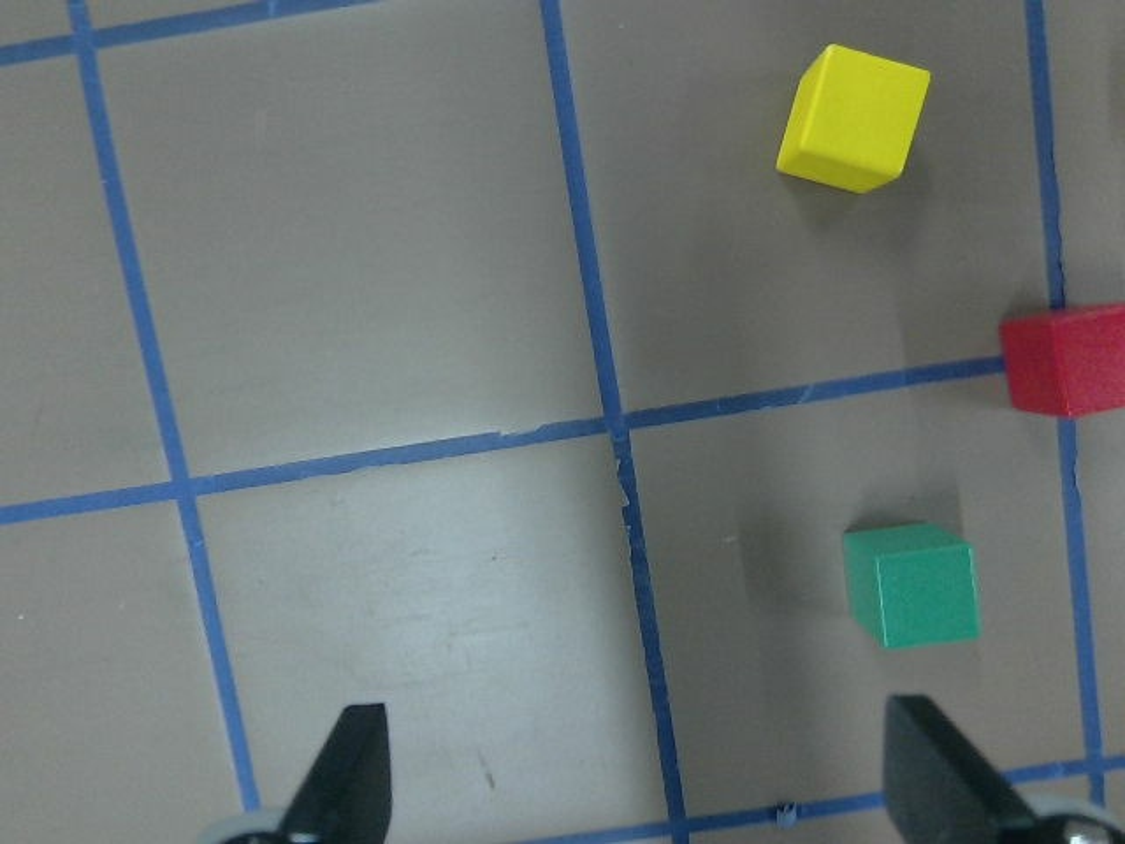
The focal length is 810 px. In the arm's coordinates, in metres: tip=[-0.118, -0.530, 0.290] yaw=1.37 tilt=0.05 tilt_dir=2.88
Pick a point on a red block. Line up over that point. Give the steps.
Red block: at (1064, 356)
Where the gripper would land: (592, 499)
Gap right in the picture ≈ 0.226 m
Gap up in the picture ≈ 0.074 m
Picture right, in the arm's axes = (cos(yaw), sin(yaw)) = (cos(1.37), sin(1.37)) = (0.199, 0.980)
Picture up, in the arm's axes = (-sin(yaw), cos(yaw)) = (-0.980, 0.199)
Move = gap right × picture right + gap up × picture up = 0.226 × (0.199, 0.980) + 0.074 × (-0.980, 0.199) = (-0.028, 0.236) m
Target = tip + move = (-0.118, -0.530) + (-0.028, 0.236) = (-0.146, -0.294) m
Length of the move = √((-0.028)² + 0.236²) = 0.238 m
Lined up before moving (within 0.02 m)? 0.238 ≥ 0.02, so no
